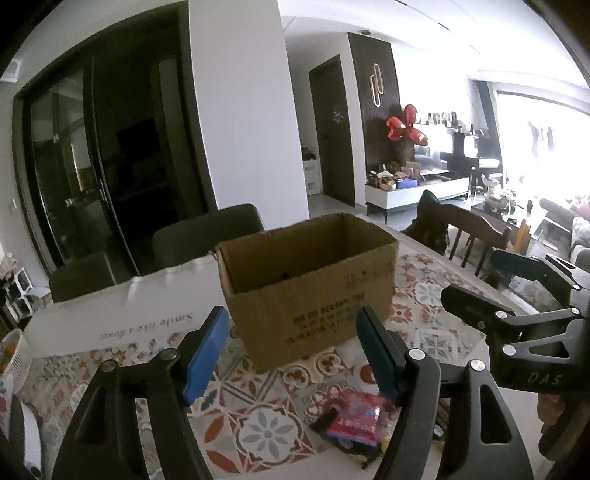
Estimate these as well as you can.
**How far is pixel 454,247 from where the picture was taken? Say it as you would aloud.**
Sixty centimetres.

**Pixel 317,333 is less than 20 centimetres from camera, true? Yes or no?**
No.

**How far does pixel 247,358 lie from the point of view of this shot? Say it as you would aloud.**
Thirty-three centimetres.

**Range to pixel 379,84? Say it as you would aloud.**
One hundred ninety-five centimetres.

**Going by depth from the camera, is pixel 349,250 the nearer one relative to pixel 186,177? Yes or no?**
Yes.

**What's the z-distance of pixel 326,325 from the camera? Say it as you would aloud.**
Twenty-nine centimetres.

